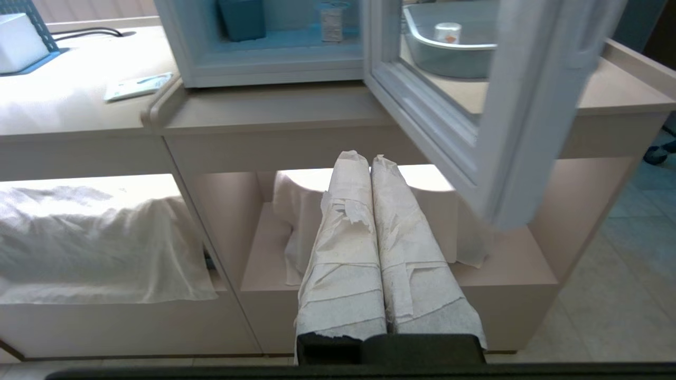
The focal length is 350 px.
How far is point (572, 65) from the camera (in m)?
0.23
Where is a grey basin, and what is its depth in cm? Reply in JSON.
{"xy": [438, 55], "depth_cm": 63.8}
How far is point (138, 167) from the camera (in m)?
0.63
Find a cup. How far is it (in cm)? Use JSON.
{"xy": [447, 32], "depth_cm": 65.7}
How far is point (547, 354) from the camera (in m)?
1.09
